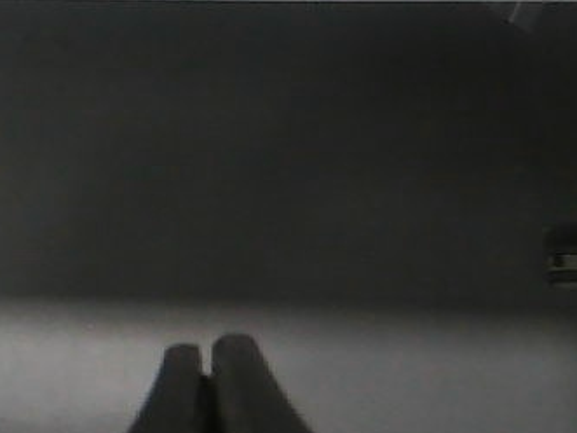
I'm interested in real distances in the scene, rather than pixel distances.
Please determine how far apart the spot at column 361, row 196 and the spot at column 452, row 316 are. 18.4 centimeters
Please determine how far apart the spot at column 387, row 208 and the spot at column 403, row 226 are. 2.9 centimeters
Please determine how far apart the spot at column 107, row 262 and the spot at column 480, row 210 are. 47.8 centimeters
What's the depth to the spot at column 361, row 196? 111.7 centimeters
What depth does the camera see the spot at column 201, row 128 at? 112.7 centimeters
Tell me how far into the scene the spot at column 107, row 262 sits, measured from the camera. 108.9 centimeters
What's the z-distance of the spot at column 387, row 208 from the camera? 111.4 centimeters
